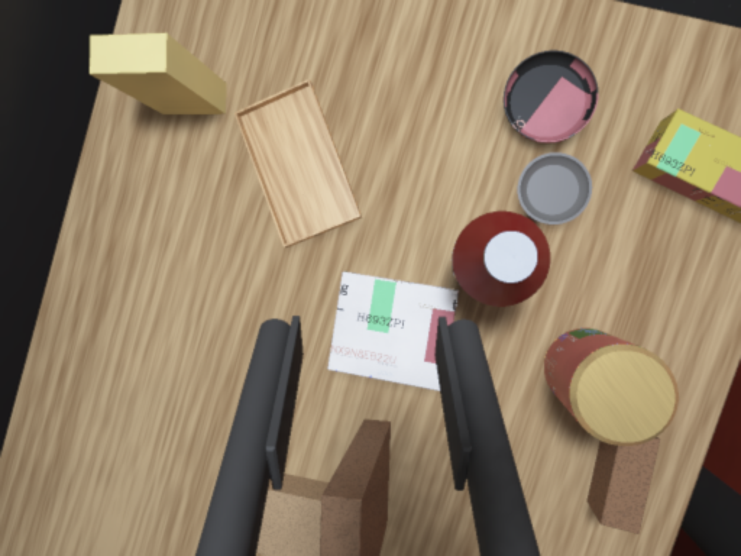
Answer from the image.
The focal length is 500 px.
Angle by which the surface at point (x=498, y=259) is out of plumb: 90 degrees
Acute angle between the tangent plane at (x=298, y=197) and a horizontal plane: 0 degrees
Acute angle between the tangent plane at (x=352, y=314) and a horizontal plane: 0 degrees
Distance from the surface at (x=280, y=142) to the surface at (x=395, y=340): 22.9 centimetres
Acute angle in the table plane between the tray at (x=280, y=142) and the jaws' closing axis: 69 degrees
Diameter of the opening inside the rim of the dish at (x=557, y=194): 6.0 centimetres
